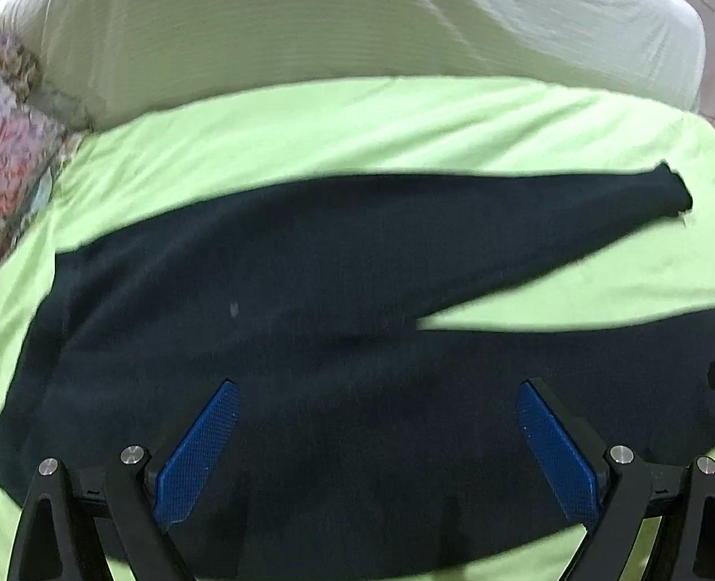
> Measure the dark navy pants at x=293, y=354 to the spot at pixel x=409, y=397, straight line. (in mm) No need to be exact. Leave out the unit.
77
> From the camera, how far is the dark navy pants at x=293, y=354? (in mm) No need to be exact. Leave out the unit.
217
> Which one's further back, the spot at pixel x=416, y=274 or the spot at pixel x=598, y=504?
spot at pixel x=416, y=274
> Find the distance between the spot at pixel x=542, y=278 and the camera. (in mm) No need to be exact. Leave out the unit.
240
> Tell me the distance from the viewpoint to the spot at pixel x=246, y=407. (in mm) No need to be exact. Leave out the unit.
197
